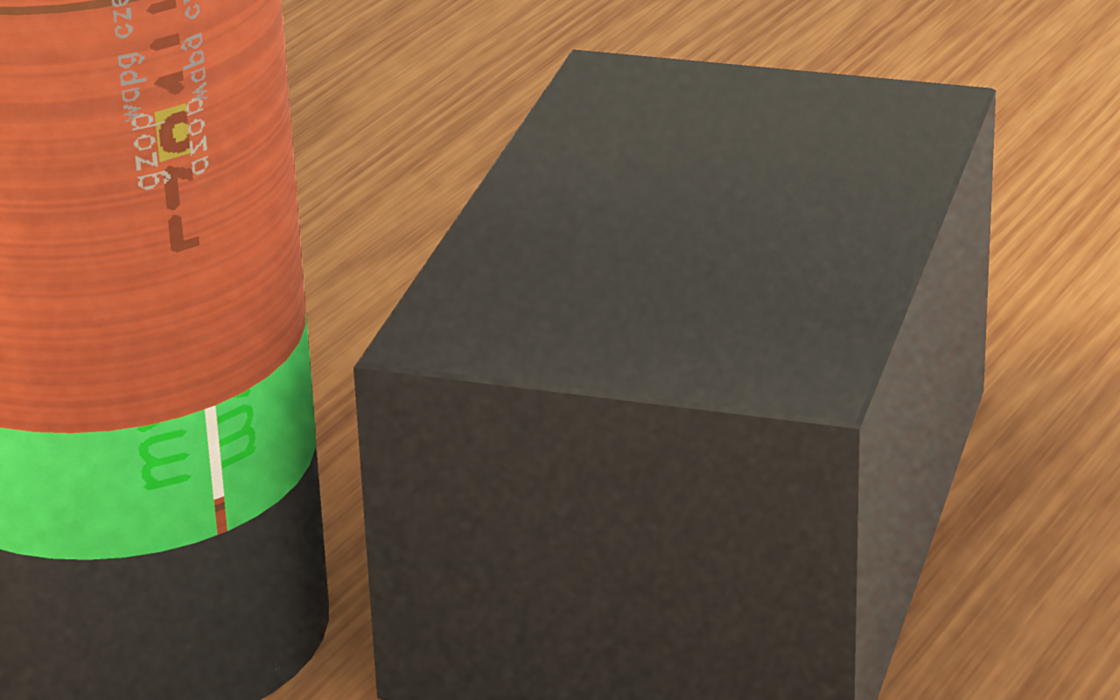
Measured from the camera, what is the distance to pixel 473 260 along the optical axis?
599 mm

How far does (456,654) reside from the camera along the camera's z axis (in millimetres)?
591

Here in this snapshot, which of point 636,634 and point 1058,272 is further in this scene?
point 1058,272

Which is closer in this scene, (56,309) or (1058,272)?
(56,309)

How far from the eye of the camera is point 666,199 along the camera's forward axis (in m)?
0.62

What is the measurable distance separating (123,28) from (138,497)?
9.1cm

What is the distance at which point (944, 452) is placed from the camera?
64.6cm

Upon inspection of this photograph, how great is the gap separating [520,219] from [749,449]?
0.09 metres

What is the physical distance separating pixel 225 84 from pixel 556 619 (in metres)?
0.12

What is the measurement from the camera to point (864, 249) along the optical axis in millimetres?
598

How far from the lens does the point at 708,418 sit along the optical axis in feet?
1.81

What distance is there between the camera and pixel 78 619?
582 mm

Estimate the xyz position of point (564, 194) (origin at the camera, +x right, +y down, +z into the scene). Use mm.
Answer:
(1, -30, 622)

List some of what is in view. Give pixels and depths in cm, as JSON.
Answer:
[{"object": "box", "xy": [681, 389], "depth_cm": 55.5}]

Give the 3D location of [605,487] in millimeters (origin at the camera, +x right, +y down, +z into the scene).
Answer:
(8, 24, 564)

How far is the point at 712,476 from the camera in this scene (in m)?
0.56

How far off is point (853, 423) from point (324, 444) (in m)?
0.17

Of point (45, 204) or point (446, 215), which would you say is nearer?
point (45, 204)
